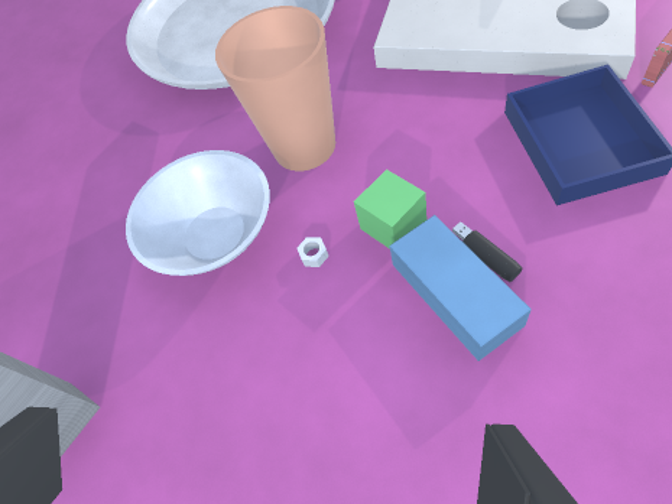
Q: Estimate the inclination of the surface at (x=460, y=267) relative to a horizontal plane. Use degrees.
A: 0°.
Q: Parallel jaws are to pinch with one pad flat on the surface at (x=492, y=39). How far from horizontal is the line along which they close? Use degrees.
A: 90°.
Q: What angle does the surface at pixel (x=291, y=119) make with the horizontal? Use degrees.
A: 84°.
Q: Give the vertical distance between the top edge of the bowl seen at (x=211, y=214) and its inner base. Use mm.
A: 33 millimetres.
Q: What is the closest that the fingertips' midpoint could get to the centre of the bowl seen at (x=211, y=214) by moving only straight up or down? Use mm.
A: 233 millimetres.
